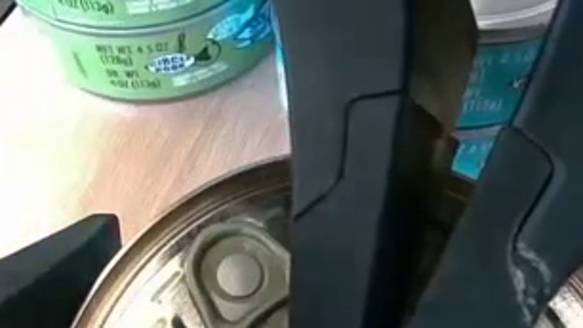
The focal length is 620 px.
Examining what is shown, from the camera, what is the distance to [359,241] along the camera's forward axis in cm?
7.4

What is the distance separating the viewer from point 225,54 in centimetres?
17.5

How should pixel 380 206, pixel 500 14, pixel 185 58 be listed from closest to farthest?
1. pixel 380 206
2. pixel 500 14
3. pixel 185 58

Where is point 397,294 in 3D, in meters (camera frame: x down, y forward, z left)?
(0.017, 0.079, -0.013)

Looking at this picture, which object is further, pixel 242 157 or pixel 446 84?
pixel 242 157

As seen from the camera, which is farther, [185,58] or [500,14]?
[185,58]

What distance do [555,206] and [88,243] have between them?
0.065m

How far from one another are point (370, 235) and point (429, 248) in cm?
1.2

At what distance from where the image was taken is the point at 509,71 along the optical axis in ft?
0.441

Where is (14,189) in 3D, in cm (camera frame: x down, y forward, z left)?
(0.7, 17.2, 7.7)

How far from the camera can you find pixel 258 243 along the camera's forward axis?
0.091 m

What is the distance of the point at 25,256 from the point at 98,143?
3.75 inches

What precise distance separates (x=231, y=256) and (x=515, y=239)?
0.135 feet

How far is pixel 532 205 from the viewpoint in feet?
0.214

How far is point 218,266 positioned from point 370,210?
1.12 inches

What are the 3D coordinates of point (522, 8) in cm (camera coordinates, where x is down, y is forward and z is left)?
(-3.2, 12.5, -4.8)

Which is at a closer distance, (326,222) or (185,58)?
(326,222)

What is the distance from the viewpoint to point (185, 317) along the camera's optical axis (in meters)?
0.092

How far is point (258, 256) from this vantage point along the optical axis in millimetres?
91

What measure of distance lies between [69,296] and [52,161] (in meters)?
0.098

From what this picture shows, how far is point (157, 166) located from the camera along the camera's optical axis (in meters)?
0.174

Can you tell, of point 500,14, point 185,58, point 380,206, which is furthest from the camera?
point 185,58

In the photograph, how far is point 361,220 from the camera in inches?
2.90
